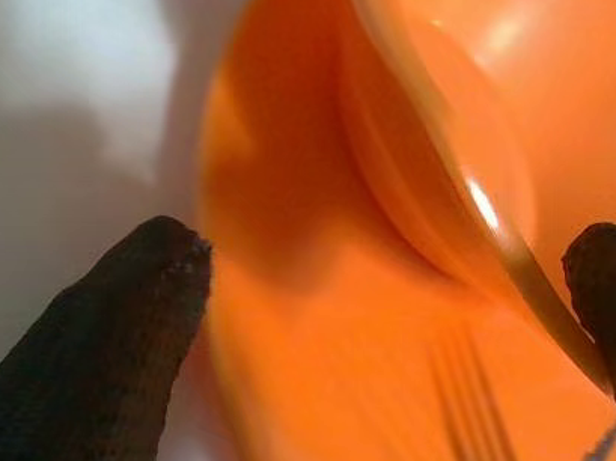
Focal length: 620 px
Could you estimate how far the surface at (88, 8) is from the camera? (Unit: centimetres) Answer: About 13.9 centimeters
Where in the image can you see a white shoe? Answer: Not in frame
Find a bowl. Give the pixel, then the depth in centimetres. Answer: (511, 77), 22.0 centimeters
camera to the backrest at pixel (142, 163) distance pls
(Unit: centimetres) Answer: No backrest in view
